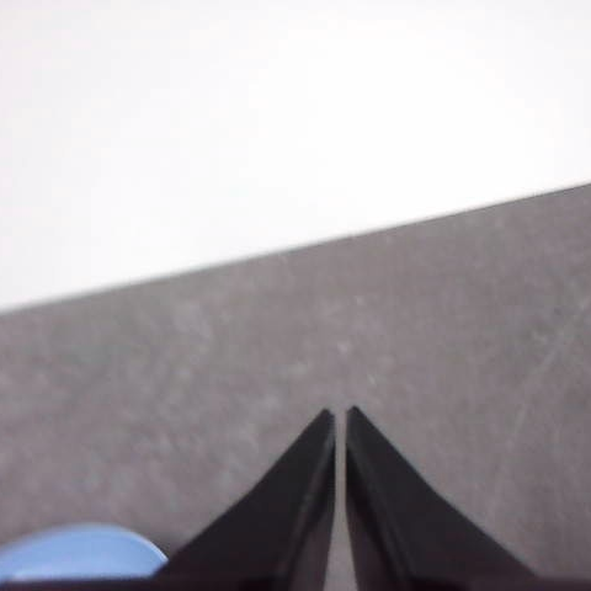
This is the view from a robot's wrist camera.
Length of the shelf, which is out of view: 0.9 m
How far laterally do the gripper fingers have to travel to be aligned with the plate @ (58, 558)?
left by 6.8 inches
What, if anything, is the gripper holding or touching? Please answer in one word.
Nothing
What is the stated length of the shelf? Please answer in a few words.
0.9 m
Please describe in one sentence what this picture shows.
The picture shows two dark gripper fingers above a greyish-brown surface, with a rounded blue object partly visible in the lower left corner and a bright white area across the top.
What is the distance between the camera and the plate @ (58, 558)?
13.5 inches
